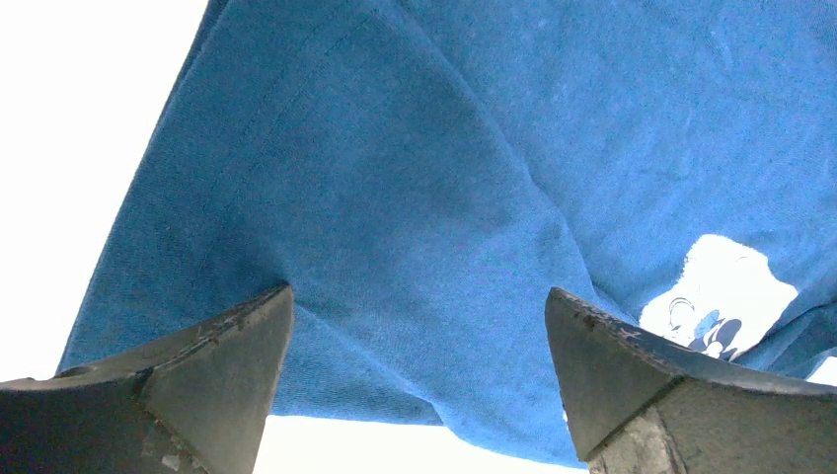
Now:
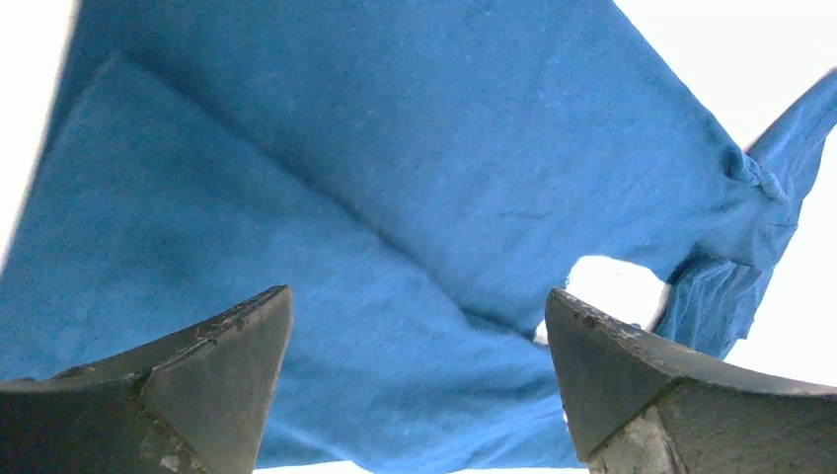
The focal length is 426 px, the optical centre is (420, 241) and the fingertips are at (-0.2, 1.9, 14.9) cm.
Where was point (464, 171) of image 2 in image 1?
[617, 111]
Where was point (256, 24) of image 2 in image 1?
out of view
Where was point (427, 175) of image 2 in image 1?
[581, 109]
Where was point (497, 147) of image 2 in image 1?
[656, 89]
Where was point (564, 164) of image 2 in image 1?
[714, 121]
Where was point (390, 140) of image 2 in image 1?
[556, 61]
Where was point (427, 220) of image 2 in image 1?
[571, 162]
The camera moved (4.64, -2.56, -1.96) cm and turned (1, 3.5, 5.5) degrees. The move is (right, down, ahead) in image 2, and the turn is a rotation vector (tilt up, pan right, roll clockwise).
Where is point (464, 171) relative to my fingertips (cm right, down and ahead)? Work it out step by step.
In image 1: (617, 111)
Lens distortion: small
Corrected for the turn = (617, 111) rotated by (-1, -3.5, -5.5) degrees = (573, 106)
Disparity in x = 573 - 464 = 109 px
Pixels from centre = 573 - 420 = 153 px
Depth = (focal length * move right - pixels from centre * move ahead) / disparity = (426 * 4.64 - 153 * (-1.96)) / 109 = (1976.64 - (-299.88)) / 109 = 2276.52 / 109 = 20.9 cm
Right of the camera = (x - centre x) * depth / focal length = (464 - 420) * 20.9 / 426 = 2.2 cm
Down from the camera = (y - centre y) * depth / focal length = (171 - 241) * 20.9 / 426 = -3.4 cm
Offset = (right, down, depth) - fingertips = (2.2, -3.4, 20.9) - (-0.2, 1.9, 14.9) = (2.4, -5.3, 6.0) cm
Between the fingers? no
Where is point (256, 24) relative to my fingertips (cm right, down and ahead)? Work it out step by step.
In image 1: out of view, so can't triangulate
Depth by eye ≈ 14.0 cm
Right of the camera = (x - centre x) * depth / focal length = (256 - 420) * 14.0 / 426 = -5.4 cm
Down from the camera = (y - centre y) * depth / focal length = (24 - 241) * 14.0 / 426 = -7.1 cm
Offset = (right, down, depth) - fingertips = (-5.4, -7.1, 14.0) - (-0.2, 1.9, 14.9) = (-5.2, -9.0, -0.9) cm
Between the fingers? no
